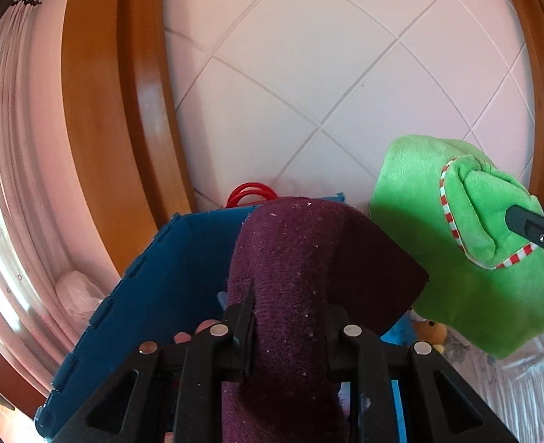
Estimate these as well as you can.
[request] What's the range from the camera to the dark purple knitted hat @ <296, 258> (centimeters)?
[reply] 10.0
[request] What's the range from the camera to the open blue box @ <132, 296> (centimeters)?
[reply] 33.6
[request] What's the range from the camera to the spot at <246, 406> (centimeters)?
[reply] 6.7
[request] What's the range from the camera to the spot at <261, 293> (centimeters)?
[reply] 9.4
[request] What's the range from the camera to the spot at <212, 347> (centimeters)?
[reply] 6.7
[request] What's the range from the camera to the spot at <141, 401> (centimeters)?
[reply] 4.3
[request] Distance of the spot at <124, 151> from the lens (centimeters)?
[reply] 56.7
